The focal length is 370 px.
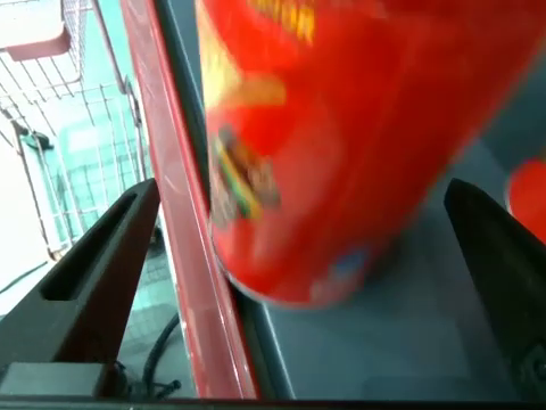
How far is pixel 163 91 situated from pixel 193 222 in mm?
78

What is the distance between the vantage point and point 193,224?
0.16 m

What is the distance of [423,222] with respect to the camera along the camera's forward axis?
0.17 meters

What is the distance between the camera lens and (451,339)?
0.14 metres

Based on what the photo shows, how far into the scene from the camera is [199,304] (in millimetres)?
146

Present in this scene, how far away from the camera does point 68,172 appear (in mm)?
1189

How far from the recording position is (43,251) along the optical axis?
1.07m

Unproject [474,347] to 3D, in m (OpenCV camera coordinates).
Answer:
(0.076, 0.054, 0.141)

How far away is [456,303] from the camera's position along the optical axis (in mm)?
149

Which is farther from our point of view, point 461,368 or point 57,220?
point 57,220

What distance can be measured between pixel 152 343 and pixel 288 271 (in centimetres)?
97.5

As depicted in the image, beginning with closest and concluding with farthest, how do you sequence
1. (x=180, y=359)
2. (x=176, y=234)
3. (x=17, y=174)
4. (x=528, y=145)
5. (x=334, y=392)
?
(x=334, y=392) < (x=176, y=234) < (x=528, y=145) < (x=180, y=359) < (x=17, y=174)

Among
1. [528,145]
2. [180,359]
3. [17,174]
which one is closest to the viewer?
[528,145]

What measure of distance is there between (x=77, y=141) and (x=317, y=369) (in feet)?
4.36

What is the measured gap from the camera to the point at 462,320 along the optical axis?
14.6cm

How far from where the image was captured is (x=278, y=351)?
0.451 feet

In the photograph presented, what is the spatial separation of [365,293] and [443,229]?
0.05 meters

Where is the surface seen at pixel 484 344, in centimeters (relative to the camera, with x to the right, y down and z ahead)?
(8.0, 5.3, 14.2)

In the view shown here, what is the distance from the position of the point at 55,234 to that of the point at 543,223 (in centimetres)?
118.9

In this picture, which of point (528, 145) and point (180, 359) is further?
point (180, 359)

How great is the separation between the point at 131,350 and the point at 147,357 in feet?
0.16

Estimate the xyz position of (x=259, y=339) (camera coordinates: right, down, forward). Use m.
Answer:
(-0.005, 0.052, 0.143)

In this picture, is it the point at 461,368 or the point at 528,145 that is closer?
the point at 461,368
